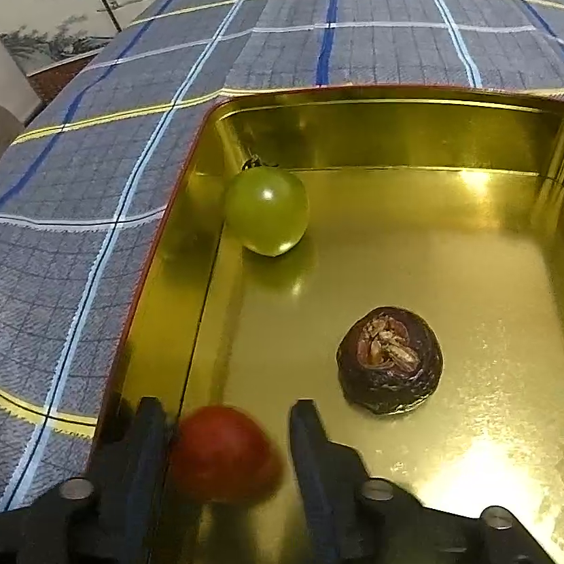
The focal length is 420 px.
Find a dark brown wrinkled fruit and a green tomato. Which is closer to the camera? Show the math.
Dark brown wrinkled fruit: pixel (390, 355), depth ≈ 12.1 cm
Green tomato: pixel (265, 198), depth ≈ 15.3 cm
Compare the depths: 12.1 < 15.3
Answer: dark brown wrinkled fruit
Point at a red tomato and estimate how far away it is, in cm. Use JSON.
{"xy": [223, 459], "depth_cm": 10.5}
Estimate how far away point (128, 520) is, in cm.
6.9
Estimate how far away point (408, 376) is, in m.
0.117
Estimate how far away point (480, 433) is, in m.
0.118
